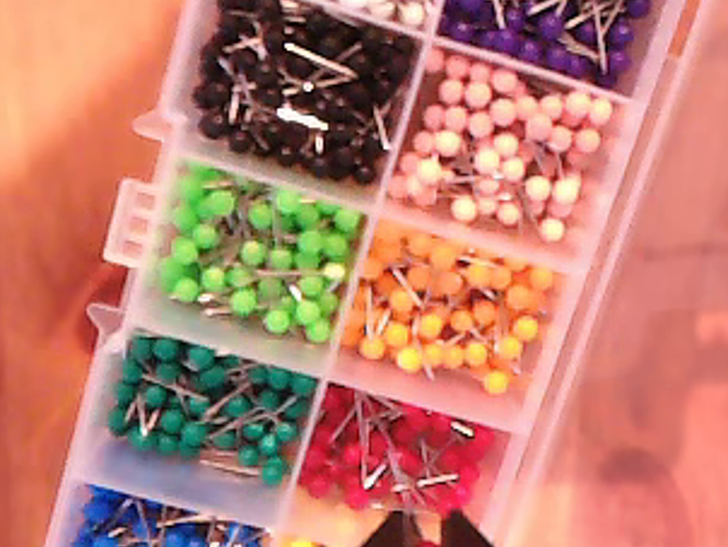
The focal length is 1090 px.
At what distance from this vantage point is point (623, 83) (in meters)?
0.161

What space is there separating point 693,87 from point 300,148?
0.061 meters

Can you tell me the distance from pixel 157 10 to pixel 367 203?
4.3cm

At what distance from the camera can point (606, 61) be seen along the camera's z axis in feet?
0.525

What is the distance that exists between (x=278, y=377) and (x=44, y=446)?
4.3 centimetres

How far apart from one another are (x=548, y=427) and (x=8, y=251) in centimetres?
8.9

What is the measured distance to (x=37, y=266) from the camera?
174 millimetres

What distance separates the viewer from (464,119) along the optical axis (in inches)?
6.40

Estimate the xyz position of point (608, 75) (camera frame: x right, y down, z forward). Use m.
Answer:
(0.036, -0.029, 0.161)

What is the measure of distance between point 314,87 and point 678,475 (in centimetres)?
8.9

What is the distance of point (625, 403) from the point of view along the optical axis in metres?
0.179

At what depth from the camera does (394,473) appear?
0.571 feet

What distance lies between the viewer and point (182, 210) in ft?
0.533

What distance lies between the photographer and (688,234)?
173 millimetres

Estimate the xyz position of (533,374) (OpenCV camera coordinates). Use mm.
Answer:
(26, 15, 165)

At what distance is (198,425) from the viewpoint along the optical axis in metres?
0.171

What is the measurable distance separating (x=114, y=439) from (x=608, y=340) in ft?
0.262

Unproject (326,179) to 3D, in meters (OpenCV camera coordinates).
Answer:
(-0.006, -0.014, 0.164)
